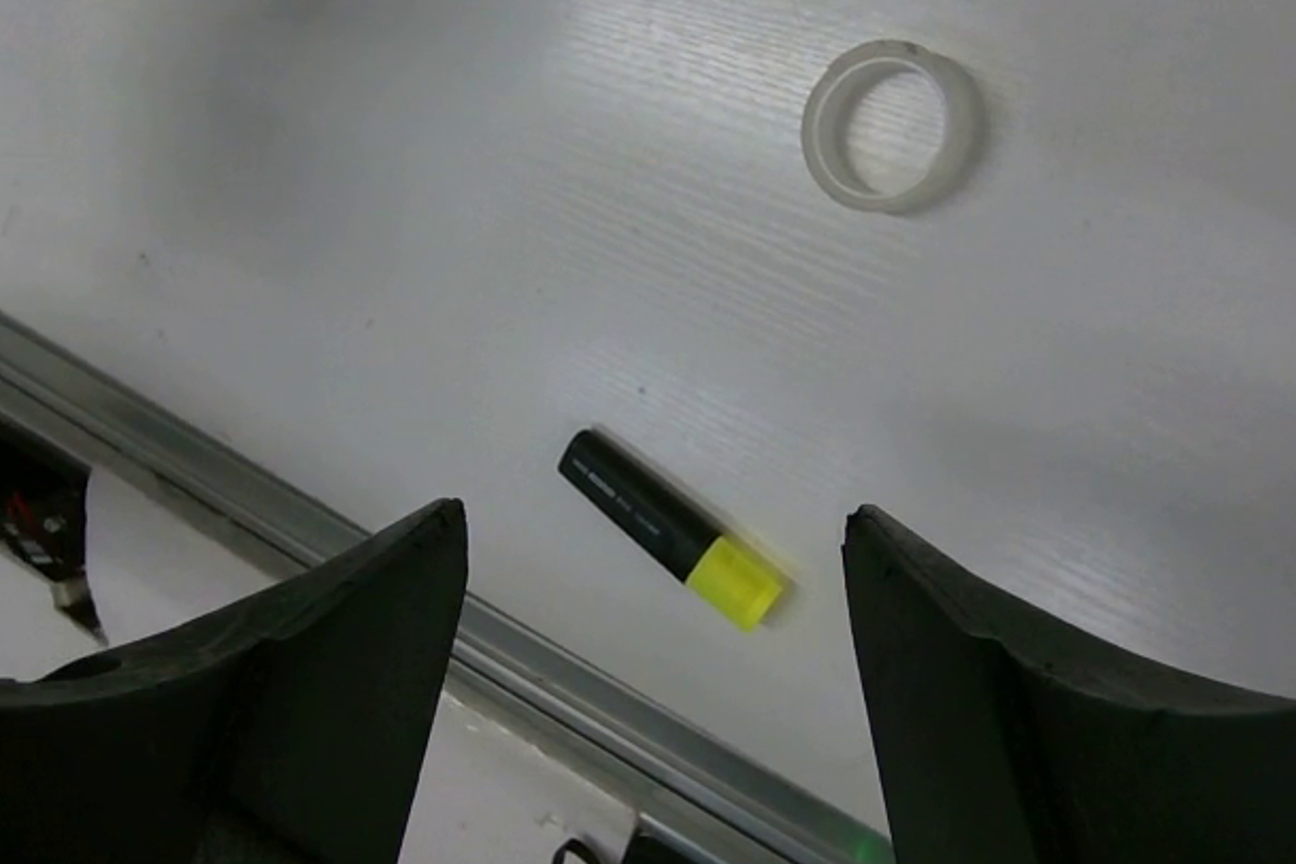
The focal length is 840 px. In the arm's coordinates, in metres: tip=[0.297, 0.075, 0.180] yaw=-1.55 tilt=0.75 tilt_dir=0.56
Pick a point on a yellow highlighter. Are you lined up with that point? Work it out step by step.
Yellow highlighter: at (692, 545)
Spot straight below the gripper: (875, 364)
Error right in the picture ≈ -0.064 m
Error up in the picture ≈ -0.076 m
Picture right, in the arm's axes = (cos(yaw), sin(yaw)) = (cos(-1.55), sin(-1.55)) = (0.021, -1.000)
Picture up, in the arm's axes = (-sin(yaw), cos(yaw)) = (1.000, 0.021)
Move = error right * picture right + error up * picture up = -0.064 * (0.021, -1.000) + (-0.076) * (1.000, 0.021) = (-0.077, 0.062) m
Target = tip + move = (0.297, 0.075) + (-0.077, 0.062) = (0.220, 0.137) m
Length of the move = sqrt((-0.077)^2 + 0.062^2) = 0.099 m
Lined up (within 0.02 m)? 0.099 >= 0.02, so no
